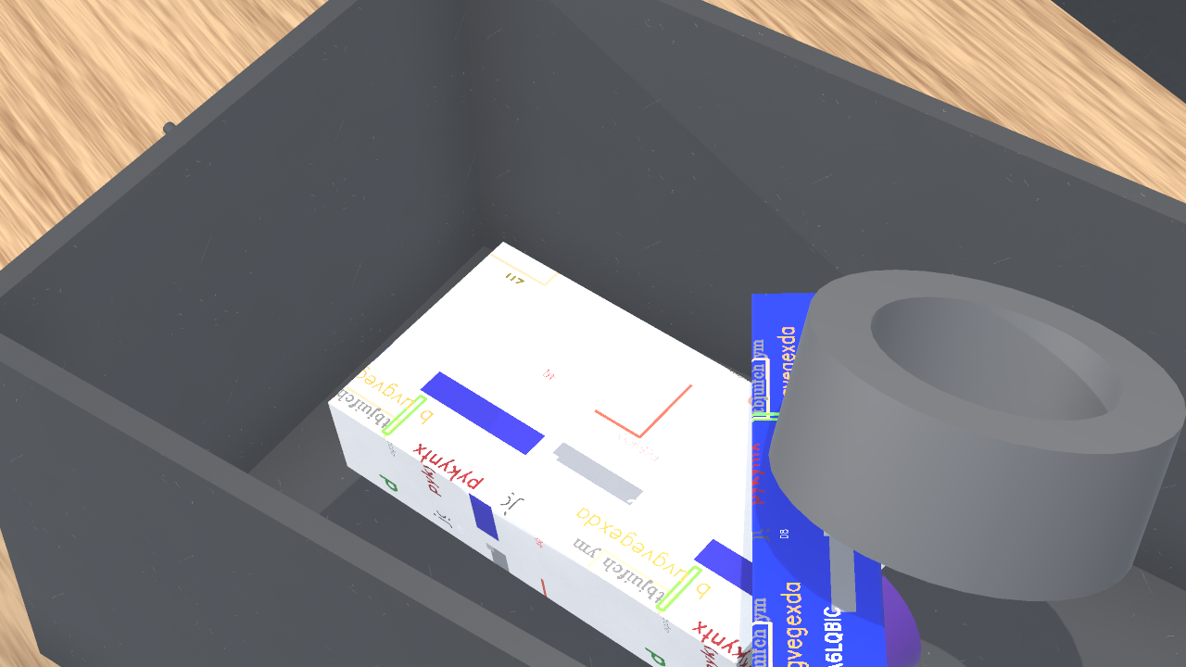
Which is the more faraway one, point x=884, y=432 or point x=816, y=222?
point x=816, y=222
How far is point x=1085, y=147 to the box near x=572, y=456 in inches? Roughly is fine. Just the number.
14
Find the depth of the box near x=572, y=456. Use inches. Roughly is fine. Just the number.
30
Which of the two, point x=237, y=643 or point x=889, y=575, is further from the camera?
point x=889, y=575
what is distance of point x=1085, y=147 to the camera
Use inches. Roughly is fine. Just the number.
40
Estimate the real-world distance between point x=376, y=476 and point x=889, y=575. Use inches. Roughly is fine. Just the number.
8
